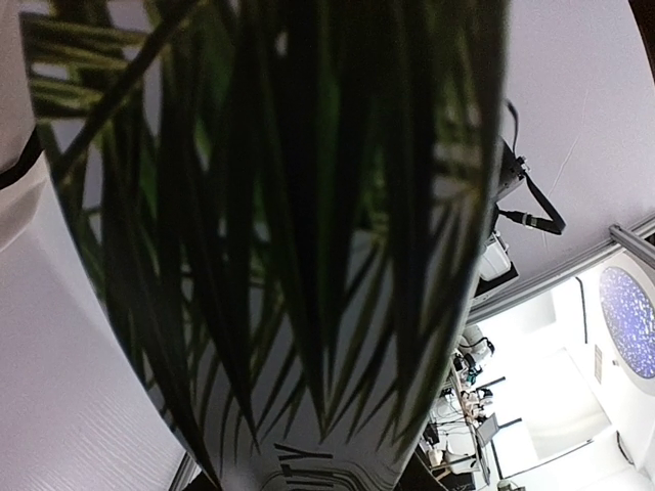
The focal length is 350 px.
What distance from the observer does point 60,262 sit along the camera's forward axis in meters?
0.267

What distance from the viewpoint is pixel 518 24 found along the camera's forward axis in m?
0.491

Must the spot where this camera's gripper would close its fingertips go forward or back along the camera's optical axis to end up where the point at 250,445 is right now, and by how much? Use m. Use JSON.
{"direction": "back", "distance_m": 0.032}

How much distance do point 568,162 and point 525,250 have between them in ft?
0.699

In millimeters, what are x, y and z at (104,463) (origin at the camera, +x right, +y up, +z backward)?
(-183, -192, -216)

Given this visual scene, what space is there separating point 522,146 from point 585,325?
15.214 feet

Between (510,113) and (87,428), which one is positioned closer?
(87,428)

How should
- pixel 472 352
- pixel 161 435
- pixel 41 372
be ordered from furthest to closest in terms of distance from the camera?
1. pixel 472 352
2. pixel 161 435
3. pixel 41 372

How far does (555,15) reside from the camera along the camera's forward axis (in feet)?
1.530

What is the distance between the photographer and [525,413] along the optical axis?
4.086 meters

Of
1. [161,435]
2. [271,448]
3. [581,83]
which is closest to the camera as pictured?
[271,448]

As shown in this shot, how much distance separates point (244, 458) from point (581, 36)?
2.650ft

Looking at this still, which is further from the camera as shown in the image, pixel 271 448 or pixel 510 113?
pixel 510 113

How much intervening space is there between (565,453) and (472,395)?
2.959 meters

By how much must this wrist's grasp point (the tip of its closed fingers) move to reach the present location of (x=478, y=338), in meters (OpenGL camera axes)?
(0.954, -0.540, -1.788)

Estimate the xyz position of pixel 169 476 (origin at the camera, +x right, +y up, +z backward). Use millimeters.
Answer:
(-148, -234, -268)

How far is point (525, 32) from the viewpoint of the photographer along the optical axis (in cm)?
49.4

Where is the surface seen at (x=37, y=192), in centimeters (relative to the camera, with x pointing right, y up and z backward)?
(-27.5, 4.5, -26.2)

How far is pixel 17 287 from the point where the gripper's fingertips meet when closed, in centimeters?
28.0

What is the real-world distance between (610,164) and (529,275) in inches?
12.53

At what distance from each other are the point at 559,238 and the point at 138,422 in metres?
0.819

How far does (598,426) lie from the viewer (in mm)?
3329

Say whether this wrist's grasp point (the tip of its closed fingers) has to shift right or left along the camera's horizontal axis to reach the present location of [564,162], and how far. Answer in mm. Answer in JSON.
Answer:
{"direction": "right", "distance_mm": 503}

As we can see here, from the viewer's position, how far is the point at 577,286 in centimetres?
366.8

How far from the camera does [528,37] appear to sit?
49.7 centimetres

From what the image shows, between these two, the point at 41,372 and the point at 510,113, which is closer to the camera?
the point at 41,372

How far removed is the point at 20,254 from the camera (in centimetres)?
22.8
